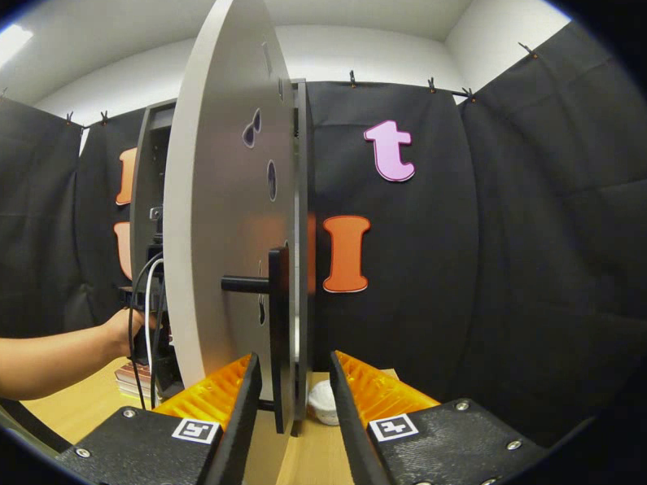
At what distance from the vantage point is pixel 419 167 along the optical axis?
805 millimetres

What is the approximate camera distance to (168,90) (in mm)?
853

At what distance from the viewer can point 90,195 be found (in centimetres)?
62.1

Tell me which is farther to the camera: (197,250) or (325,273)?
(325,273)

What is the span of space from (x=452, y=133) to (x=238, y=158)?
3.194 feet

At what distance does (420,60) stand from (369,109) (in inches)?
25.15

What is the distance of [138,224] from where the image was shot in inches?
16.21

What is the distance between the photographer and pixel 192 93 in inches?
3.52

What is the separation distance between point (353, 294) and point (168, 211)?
74.1 centimetres

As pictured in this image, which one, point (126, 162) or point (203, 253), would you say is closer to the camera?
point (203, 253)

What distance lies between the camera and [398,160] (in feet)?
2.61

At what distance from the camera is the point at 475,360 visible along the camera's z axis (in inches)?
30.73

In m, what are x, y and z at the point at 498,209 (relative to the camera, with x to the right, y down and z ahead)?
(0.638, -0.127, 0.781)

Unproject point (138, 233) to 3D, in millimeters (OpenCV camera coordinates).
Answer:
(-357, -19, 415)

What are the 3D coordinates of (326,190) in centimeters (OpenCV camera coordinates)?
(1.2, -17.8, 76.8)

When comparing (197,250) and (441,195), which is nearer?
(197,250)

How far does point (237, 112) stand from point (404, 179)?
0.75 metres

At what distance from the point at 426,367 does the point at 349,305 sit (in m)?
0.45

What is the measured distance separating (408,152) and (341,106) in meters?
0.28

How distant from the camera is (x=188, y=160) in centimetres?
9.1

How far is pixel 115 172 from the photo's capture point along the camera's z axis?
649mm
